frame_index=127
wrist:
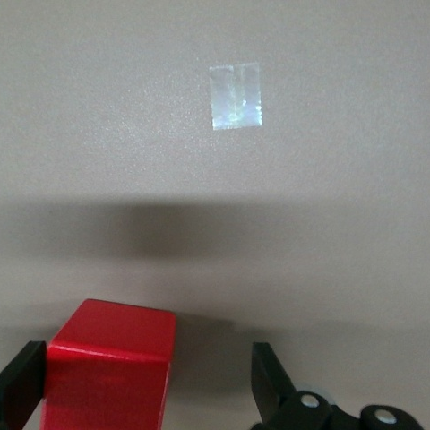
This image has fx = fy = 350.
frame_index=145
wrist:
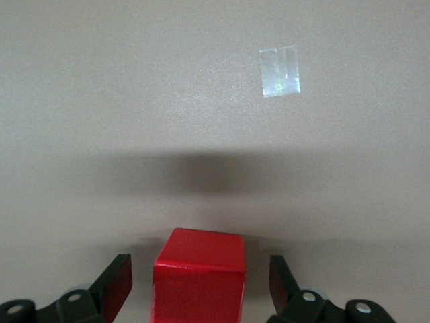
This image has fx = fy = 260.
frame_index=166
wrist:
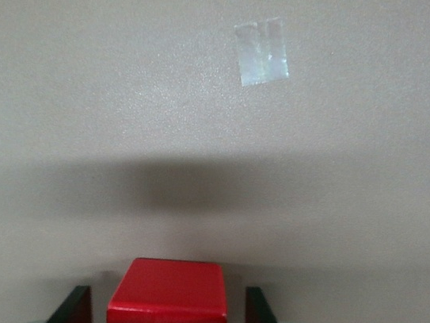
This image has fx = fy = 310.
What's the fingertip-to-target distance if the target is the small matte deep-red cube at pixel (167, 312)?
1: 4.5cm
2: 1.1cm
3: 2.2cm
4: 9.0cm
1
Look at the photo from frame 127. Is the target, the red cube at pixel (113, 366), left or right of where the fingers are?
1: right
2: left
2
